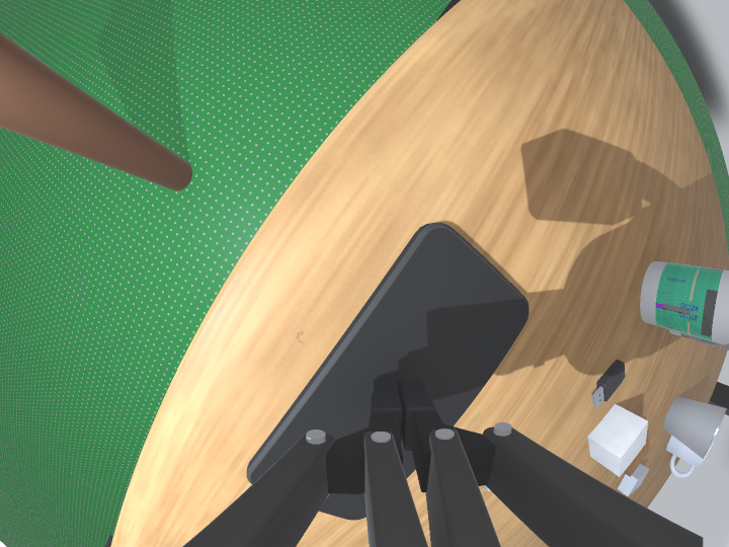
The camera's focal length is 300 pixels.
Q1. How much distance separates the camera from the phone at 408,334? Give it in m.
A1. 0.111 meters

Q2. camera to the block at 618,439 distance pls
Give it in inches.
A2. 5.6 inches

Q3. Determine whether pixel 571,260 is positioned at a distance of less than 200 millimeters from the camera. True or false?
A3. true

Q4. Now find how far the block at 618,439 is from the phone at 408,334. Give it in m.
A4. 0.203 meters

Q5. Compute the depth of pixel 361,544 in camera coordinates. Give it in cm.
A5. 13.2 centimeters

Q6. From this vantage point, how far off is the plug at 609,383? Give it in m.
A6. 0.148 meters

